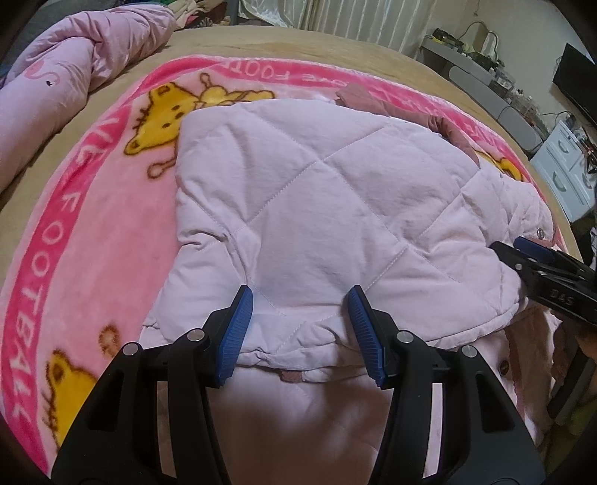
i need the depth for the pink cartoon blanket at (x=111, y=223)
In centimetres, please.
16.2 cm.

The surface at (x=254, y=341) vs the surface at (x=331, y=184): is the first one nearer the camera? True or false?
True.

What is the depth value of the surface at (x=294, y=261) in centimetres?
11.6 cm.

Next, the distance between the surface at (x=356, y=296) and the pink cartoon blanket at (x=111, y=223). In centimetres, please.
21.3 cm.

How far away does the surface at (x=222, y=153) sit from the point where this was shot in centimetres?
13.4 cm.

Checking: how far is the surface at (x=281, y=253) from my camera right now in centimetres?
11.8 cm.

